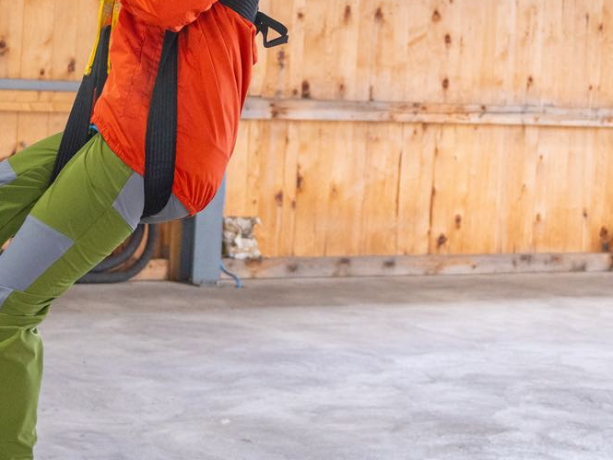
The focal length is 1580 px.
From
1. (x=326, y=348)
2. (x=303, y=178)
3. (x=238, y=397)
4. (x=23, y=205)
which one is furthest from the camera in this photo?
(x=303, y=178)

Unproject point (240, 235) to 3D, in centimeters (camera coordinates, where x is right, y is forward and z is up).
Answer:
(-51, 1200, -4)

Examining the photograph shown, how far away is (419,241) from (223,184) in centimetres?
192

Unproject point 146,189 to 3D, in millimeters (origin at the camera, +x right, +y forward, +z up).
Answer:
(-368, 3610, 93)

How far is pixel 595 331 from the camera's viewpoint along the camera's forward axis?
10.7 meters

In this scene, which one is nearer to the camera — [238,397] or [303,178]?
[238,397]

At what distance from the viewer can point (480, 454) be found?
23.5ft

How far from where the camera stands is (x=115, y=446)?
22.7ft

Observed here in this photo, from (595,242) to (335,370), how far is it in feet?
18.1

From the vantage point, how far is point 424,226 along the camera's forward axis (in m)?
13.0

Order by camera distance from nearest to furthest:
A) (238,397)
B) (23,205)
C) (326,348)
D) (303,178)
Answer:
(23,205) → (238,397) → (326,348) → (303,178)

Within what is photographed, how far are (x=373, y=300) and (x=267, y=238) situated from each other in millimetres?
1186

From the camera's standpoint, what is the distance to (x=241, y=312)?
10666 mm

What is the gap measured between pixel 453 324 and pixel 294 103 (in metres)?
2.41

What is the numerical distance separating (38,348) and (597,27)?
10.5 metres

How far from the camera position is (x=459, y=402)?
27.0ft

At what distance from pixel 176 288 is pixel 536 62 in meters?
3.83

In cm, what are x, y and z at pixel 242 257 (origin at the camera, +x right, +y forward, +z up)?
(-48, 1201, -21)

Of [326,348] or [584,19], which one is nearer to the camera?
[326,348]

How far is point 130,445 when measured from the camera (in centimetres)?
696

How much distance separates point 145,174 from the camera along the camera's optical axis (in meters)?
3.59

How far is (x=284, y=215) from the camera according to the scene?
40.5 feet

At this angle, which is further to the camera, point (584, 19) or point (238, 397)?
point (584, 19)
